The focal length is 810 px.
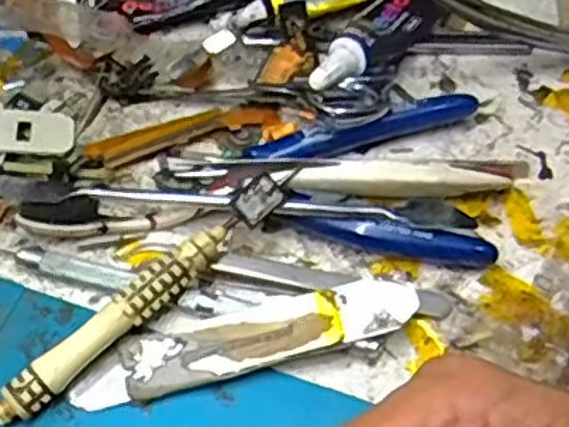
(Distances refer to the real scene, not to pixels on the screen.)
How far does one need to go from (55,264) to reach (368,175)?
0.12m

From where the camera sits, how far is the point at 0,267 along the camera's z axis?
29.4 cm

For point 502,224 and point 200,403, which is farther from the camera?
point 502,224

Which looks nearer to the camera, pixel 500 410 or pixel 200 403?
pixel 500 410

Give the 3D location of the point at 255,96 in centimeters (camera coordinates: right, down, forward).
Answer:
(-1.2, -4.8, 33.1)

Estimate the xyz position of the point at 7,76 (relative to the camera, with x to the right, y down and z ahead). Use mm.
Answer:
(-120, -59, 349)

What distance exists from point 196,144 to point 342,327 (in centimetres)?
10.5

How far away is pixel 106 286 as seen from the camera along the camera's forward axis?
0.29 meters

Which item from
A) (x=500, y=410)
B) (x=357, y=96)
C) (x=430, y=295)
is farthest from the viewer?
(x=357, y=96)

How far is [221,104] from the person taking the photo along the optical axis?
33.9 cm

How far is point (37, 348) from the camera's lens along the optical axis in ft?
0.90

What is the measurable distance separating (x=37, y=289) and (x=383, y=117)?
14.6 cm

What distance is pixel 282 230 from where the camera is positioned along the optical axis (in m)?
0.30

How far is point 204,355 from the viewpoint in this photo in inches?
10.42

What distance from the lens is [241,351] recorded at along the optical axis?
0.867 ft

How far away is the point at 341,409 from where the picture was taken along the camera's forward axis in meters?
0.26

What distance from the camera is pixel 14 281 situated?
29.0cm

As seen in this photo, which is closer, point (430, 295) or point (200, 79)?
point (430, 295)

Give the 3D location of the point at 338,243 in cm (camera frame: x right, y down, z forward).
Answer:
(2.0, 1.1, 29.6)

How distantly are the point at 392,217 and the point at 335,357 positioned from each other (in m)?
0.05

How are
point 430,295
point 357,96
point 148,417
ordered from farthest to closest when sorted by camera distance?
1. point 357,96
2. point 430,295
3. point 148,417

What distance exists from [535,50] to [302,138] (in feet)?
0.38

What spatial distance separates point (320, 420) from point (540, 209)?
0.390 ft
